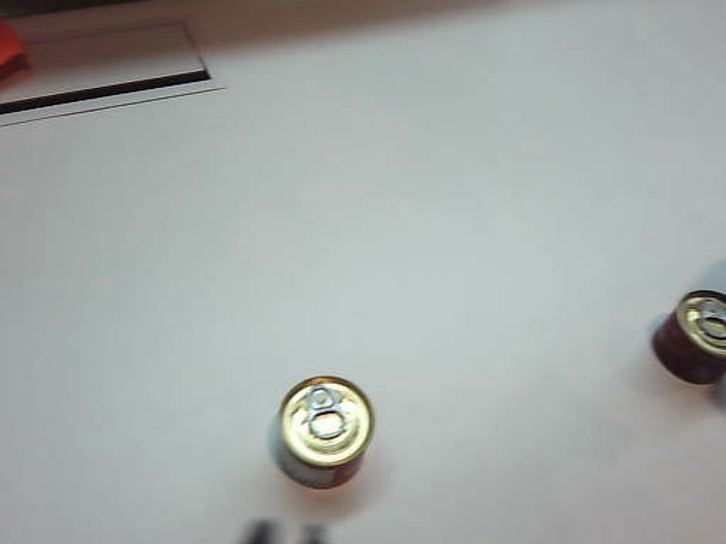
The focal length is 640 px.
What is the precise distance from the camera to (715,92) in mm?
679

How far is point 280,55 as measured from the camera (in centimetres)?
63.0

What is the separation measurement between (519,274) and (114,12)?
0.470 m

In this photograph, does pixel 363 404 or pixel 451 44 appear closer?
pixel 363 404

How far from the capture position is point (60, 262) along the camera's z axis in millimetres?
448

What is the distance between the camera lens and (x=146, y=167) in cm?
51.6

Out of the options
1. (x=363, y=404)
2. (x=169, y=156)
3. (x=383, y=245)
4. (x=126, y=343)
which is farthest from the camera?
(x=169, y=156)

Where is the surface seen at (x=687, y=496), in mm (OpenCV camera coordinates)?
(198, 138, 396)

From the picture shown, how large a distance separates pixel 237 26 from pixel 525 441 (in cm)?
48.7

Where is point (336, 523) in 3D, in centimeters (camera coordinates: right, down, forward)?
(-1.5, 14.2, 36.0)

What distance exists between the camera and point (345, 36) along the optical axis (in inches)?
26.14

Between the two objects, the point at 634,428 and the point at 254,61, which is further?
the point at 254,61

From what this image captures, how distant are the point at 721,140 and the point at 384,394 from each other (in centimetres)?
44.2

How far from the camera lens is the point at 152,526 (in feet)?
1.138

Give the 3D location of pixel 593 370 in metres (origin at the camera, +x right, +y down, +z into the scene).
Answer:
(0.159, 0.068, 0.445)

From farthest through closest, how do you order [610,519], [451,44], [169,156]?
[451,44], [169,156], [610,519]

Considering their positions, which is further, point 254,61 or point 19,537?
point 254,61

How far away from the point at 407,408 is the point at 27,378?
23.6 centimetres

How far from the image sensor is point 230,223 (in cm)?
49.0

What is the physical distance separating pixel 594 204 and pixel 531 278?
0.109 m

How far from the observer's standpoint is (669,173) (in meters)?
0.588

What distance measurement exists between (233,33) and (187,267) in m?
0.297

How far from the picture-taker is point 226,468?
371 mm
